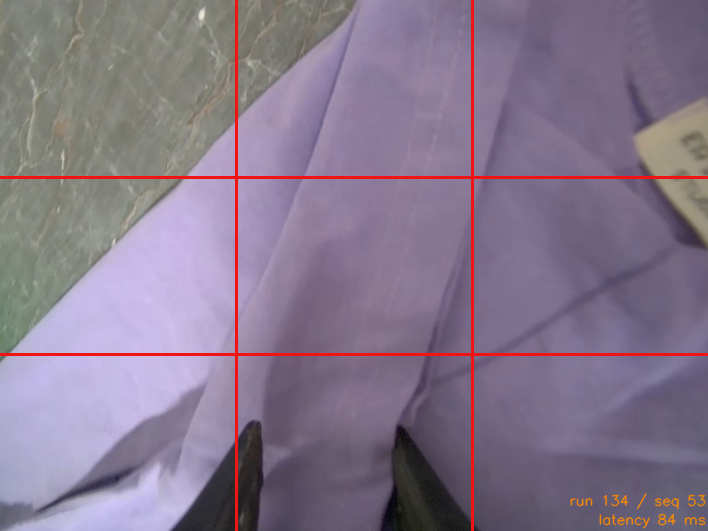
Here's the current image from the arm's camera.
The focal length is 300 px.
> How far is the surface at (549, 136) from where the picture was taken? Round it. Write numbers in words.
Nine centimetres.
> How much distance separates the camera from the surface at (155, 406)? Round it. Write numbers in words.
Fourteen centimetres.
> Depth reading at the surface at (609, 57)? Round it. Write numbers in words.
Nine centimetres.
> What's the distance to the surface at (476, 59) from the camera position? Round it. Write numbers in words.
Nine centimetres.
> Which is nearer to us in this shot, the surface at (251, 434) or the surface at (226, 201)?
The surface at (251, 434).
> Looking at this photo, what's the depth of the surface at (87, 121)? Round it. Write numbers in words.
Fourteen centimetres.
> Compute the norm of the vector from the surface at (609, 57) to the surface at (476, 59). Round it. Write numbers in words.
Three centimetres.
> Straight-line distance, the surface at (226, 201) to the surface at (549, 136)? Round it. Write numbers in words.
Eleven centimetres.
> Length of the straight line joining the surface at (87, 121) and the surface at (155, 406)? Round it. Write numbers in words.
Fourteen centimetres.
